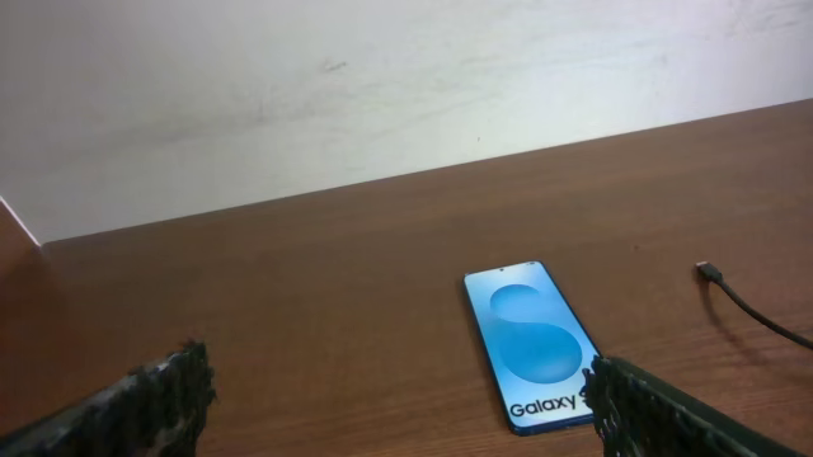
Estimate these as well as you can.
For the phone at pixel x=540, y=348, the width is 7.3 centimetres.
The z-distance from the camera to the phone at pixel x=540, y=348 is 29.7 centimetres.
